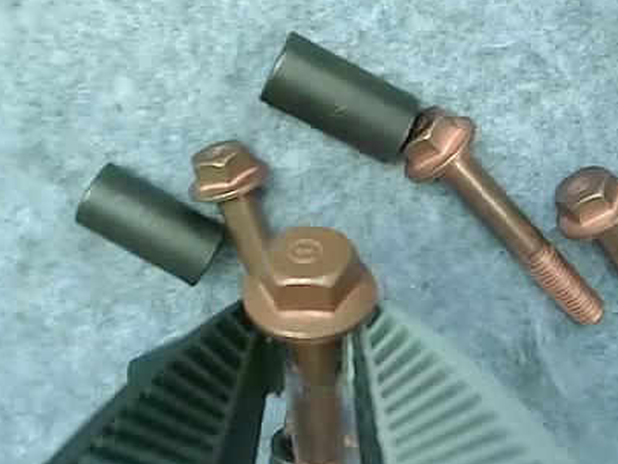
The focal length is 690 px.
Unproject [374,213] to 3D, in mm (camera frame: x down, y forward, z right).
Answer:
(-5, 180, 17)

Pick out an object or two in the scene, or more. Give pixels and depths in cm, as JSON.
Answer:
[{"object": "copper bolt", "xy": [312, 294], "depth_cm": 10.7}]

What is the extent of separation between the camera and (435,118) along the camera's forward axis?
0.157m

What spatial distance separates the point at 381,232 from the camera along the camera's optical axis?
0.596 feet

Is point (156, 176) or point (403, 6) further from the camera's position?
point (156, 176)

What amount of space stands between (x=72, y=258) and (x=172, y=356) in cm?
9.5

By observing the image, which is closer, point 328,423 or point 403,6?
point 328,423

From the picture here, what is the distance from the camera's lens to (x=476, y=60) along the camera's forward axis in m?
0.162

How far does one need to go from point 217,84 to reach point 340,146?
0.034 meters

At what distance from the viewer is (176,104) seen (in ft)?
0.567

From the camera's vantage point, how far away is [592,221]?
161 millimetres

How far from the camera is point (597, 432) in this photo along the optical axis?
7.91 inches

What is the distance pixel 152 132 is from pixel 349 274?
0.290 feet

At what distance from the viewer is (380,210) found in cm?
17.9

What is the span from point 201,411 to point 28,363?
12.6 centimetres

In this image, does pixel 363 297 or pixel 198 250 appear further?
pixel 198 250

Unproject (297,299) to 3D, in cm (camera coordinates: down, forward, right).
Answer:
(1.1, 10.9, -0.2)

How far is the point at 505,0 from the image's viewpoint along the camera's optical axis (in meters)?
0.157
